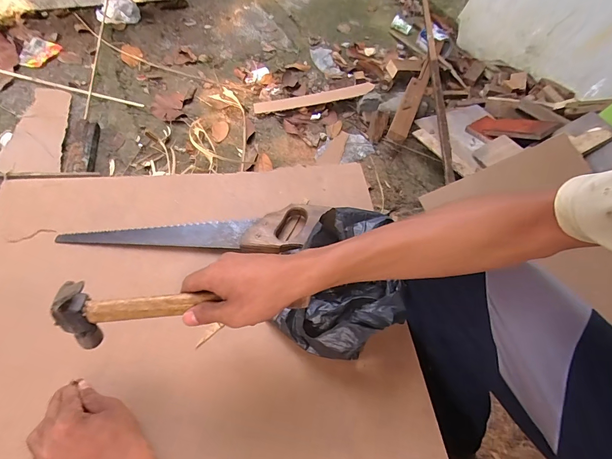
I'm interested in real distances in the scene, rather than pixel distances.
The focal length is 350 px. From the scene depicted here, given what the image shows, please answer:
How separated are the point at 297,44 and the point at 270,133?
25.52 inches

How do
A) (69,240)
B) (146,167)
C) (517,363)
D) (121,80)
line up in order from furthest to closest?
(121,80)
(146,167)
(69,240)
(517,363)

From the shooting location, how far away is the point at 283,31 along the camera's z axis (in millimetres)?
1669

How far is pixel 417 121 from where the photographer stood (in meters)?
1.273

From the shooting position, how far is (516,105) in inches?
52.70

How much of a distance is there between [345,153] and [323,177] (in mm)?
580

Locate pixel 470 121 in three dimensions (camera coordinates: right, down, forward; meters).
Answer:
(0.618, -0.407, 1.305)

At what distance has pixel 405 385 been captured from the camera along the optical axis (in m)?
0.442

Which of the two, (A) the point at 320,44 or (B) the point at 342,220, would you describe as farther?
(A) the point at 320,44

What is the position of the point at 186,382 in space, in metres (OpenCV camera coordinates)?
(-0.150, 0.191, 0.436)

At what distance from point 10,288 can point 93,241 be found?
0.396ft

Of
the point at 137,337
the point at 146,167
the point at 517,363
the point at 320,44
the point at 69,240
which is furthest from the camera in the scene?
the point at 320,44

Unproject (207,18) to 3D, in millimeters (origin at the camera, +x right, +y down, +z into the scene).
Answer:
(-473, -1016, 1673)

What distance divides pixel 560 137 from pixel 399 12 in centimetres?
147.4

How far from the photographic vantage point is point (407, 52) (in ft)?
5.701

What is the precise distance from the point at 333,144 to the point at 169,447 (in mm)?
1013

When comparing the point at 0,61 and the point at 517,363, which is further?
the point at 0,61

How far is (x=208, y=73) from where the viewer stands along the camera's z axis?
53.84 inches

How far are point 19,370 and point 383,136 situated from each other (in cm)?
117.7

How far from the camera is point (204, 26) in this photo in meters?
1.623

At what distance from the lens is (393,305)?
1.455 ft

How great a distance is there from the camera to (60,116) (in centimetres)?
115.4

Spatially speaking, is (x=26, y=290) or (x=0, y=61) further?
(x=0, y=61)
